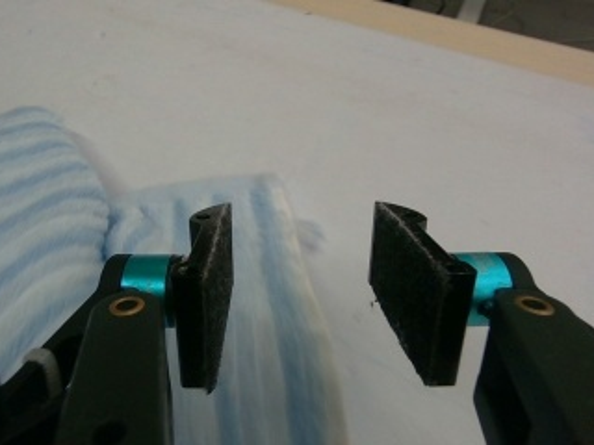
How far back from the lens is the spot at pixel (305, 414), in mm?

140 millimetres

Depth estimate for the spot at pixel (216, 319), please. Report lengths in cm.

8.3 centimetres

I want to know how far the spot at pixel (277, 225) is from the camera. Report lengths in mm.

185 millimetres

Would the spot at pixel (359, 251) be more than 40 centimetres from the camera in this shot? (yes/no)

no

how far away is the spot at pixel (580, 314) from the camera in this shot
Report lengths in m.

0.164 metres

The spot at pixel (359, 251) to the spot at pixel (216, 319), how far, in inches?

4.1 inches

